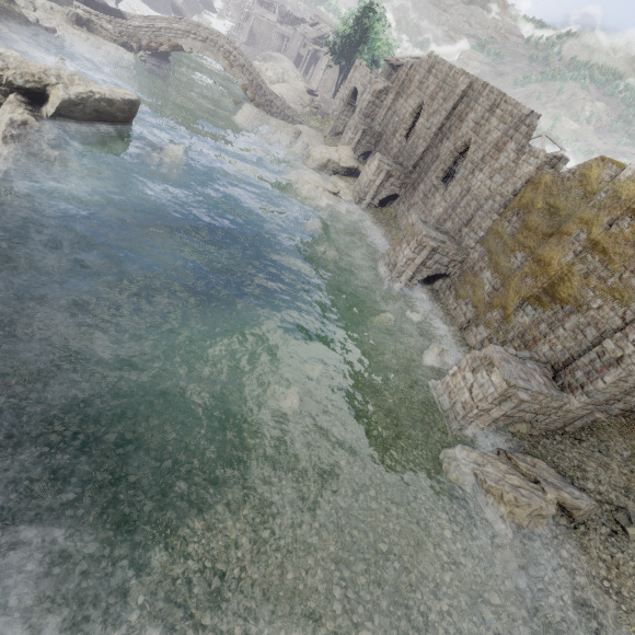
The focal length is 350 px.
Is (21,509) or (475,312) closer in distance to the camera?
(21,509)

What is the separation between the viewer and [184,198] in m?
19.5

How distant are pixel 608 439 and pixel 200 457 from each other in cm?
1585

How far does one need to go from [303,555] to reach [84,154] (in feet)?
66.4

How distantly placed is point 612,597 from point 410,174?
80.8 feet

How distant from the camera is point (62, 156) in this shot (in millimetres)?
15306

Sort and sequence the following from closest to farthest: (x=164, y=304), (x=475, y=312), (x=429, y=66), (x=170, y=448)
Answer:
(x=170, y=448) → (x=164, y=304) → (x=475, y=312) → (x=429, y=66)

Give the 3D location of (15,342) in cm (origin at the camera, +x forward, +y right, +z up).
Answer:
(924, -779, -64)

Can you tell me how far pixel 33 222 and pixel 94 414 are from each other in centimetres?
822

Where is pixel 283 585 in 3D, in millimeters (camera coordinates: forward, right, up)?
(7795, -760, -5970)

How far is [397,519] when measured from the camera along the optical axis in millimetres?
9968

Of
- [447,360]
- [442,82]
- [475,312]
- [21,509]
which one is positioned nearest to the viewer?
[21,509]

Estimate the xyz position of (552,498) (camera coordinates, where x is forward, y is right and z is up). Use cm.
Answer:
(1082, 740, -570)

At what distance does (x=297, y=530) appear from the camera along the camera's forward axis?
8.79m

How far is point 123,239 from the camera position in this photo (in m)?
14.9

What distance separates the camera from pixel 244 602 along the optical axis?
7.29 m

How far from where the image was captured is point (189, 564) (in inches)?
292

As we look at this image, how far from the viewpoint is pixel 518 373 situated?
12.5 meters

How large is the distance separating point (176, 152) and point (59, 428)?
56.0 ft

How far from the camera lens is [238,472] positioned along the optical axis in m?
9.24

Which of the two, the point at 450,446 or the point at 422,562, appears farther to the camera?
the point at 450,446

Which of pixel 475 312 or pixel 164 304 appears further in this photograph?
pixel 475 312

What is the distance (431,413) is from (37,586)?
39.4 feet
